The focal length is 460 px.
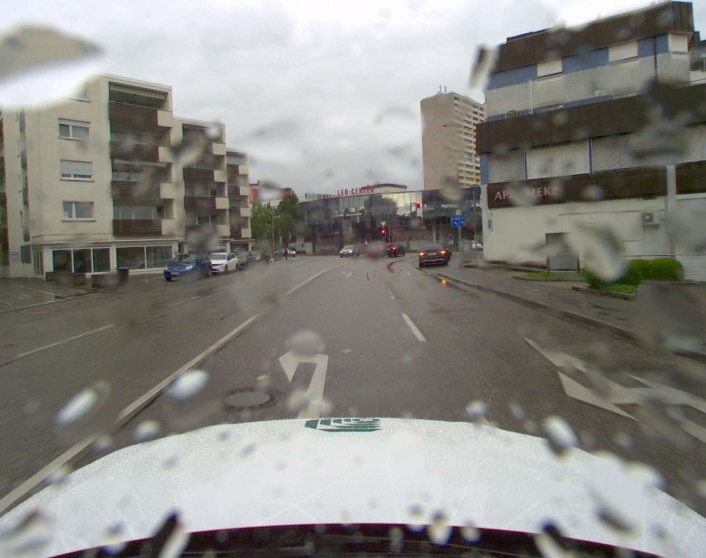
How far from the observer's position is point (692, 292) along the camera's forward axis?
13158 mm

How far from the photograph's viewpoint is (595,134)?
86.8 ft

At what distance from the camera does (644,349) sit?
6742mm

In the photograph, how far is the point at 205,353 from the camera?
6.62 m

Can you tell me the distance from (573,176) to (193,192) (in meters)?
35.3

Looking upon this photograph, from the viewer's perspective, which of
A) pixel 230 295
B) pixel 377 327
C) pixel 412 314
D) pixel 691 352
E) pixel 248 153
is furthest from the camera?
pixel 248 153

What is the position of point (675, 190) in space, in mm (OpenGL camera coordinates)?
(17137, 4732, -25015)

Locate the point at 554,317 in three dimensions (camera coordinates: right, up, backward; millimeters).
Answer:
(4021, -745, -9551)

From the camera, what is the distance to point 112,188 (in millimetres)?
31628

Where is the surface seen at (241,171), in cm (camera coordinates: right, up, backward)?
(-1482, 1400, -5890)

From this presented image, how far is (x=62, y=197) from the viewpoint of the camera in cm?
2973

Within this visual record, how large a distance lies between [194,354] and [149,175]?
33.2 m

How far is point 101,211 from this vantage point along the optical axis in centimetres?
3149

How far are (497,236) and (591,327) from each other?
22578 millimetres

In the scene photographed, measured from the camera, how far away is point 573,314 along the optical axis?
30.8 feet

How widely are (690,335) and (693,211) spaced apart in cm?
2248

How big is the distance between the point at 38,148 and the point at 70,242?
628 cm

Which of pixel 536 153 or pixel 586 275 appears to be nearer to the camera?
pixel 586 275

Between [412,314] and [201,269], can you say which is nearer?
[412,314]

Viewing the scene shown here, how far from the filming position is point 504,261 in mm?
29366

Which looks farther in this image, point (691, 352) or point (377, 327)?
point (377, 327)

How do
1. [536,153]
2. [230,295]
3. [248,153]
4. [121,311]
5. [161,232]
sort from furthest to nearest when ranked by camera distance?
1. [248,153]
2. [161,232]
3. [536,153]
4. [230,295]
5. [121,311]

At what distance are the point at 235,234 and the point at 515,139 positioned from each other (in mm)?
39449
